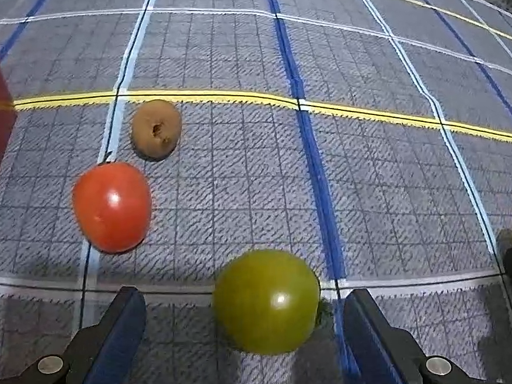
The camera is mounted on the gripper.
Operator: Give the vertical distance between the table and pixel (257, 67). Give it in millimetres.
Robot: around 0mm
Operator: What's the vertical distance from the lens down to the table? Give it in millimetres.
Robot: around 135mm
